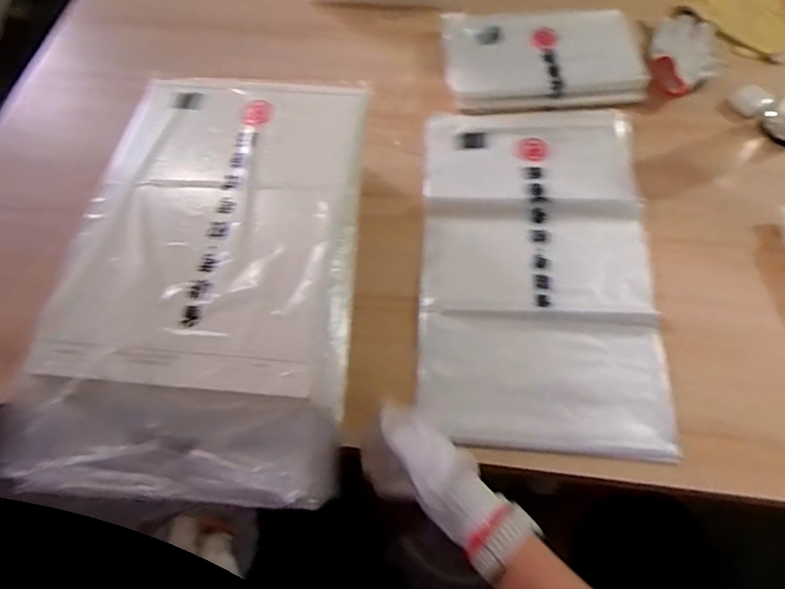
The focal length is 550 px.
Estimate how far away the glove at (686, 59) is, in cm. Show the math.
Opposite edges: (682, 11), (682, 95)
Physical size ≈ 13.6 cm
Size in the image = 95 - 11 = 84 px
Depth = focal length · physical size / size in the image = 550 · 13.6 / 84 = 89.0 cm
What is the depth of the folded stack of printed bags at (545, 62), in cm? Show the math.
Opposite edges: (445, 63), (643, 59)
Physical size ≈ 32.4 cm
Size in the image = √((643 - 445)² + (63 - 59)²) = 198 px
Depth = focal length · physical size / size in the image = 550 · 32.4 / 198 = 90.0 cm
